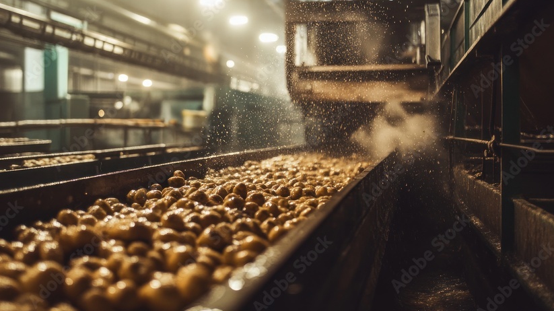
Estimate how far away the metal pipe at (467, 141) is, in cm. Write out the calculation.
Edge pixels: (444, 137), (489, 143)
True size ~ 36.6 cm
Apparent size = sqrt((489 - 444)**2 + (143 - 137)**2) = 45 px
Focal length ~ 400 px
Distance from the camera = focal length * true size / apparent size = 400 * 36.6 / 45 = 325.3 cm
